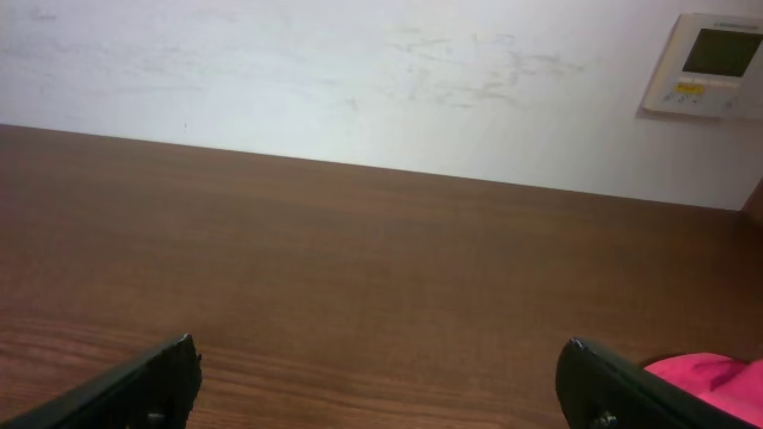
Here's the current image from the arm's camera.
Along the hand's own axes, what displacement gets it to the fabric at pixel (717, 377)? 10.7 inches to the right, then 7.0 inches down, then 6.1 inches forward
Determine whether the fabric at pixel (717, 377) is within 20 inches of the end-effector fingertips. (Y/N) Y
